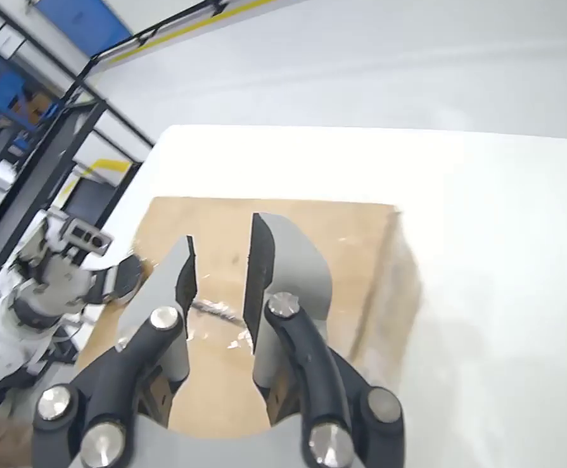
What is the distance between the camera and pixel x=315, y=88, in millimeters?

1553 mm.

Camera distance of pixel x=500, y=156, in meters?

0.389 m.

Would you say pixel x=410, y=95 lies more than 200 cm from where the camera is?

No.

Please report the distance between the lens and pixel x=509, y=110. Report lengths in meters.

1.077 m.

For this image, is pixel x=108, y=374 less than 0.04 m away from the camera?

No.

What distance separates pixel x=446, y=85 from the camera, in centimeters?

122.5 cm.

